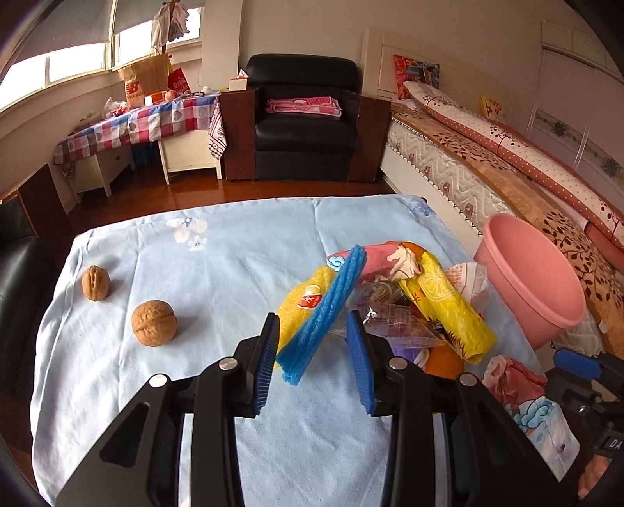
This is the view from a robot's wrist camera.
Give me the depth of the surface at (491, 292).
~0.217 meters.

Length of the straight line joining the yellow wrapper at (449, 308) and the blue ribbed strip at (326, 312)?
~0.088 meters.

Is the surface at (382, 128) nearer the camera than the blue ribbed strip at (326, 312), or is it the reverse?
The blue ribbed strip at (326, 312).

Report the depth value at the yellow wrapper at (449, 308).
~0.144 meters.

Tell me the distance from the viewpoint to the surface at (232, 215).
~0.266 meters.

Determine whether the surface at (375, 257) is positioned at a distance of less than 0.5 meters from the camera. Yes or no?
Yes.

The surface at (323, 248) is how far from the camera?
~0.256 meters.

